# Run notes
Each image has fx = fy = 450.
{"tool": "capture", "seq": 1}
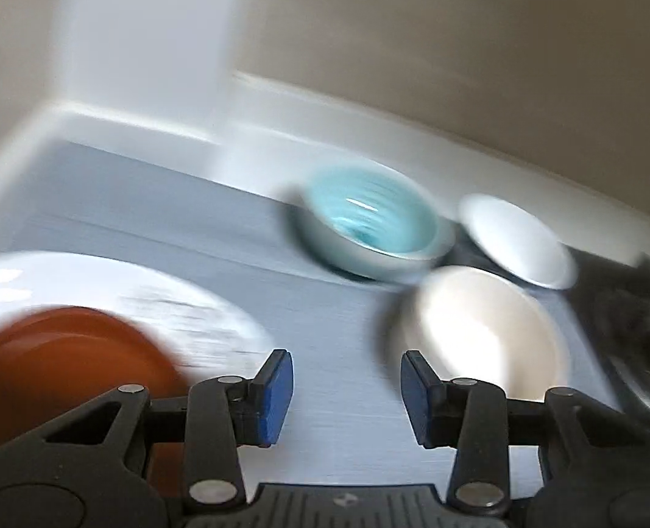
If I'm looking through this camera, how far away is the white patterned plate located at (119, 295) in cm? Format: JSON {"value_cm": 24.8}
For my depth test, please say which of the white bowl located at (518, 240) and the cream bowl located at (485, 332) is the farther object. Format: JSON {"value": "white bowl"}
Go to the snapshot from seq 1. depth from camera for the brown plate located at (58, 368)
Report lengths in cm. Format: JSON {"value_cm": 21.4}
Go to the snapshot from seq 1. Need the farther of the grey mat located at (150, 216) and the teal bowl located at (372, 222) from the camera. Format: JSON {"value": "teal bowl"}
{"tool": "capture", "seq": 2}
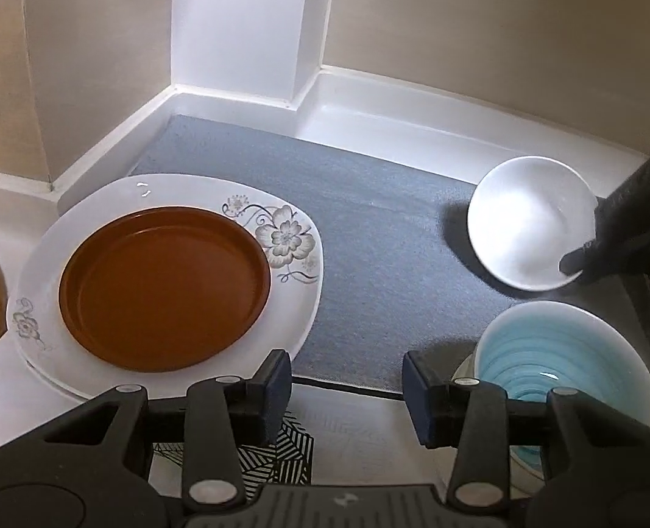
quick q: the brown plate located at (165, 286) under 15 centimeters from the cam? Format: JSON {"value": false}
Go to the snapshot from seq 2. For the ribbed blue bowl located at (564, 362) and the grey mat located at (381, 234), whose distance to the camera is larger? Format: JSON {"value": "grey mat"}
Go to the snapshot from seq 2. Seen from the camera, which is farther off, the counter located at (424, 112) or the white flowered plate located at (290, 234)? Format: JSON {"value": "counter"}
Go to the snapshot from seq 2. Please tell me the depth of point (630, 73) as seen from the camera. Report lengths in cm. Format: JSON {"value_cm": 49.4}
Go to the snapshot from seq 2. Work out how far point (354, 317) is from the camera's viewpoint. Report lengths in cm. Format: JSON {"value_cm": 33.4}
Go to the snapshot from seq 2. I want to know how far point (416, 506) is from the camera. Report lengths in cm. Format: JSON {"value_cm": 5.7}
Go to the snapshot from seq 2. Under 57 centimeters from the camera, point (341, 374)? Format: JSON {"value": true}
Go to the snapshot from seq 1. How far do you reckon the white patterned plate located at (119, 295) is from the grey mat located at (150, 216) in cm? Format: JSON {"value_cm": 10.1}
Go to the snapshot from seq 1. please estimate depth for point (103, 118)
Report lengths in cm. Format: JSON {"value_cm": 34.5}
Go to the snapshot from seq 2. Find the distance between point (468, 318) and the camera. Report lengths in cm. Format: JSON {"value_cm": 34.5}
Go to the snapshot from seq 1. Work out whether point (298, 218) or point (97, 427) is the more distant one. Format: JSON {"value": "point (298, 218)"}
